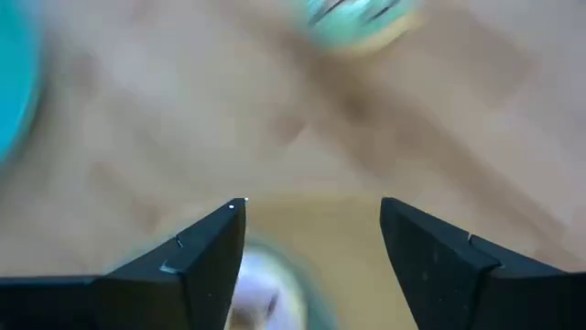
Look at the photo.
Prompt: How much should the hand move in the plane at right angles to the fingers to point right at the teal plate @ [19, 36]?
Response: Left: 0.218m and up: 0.067m

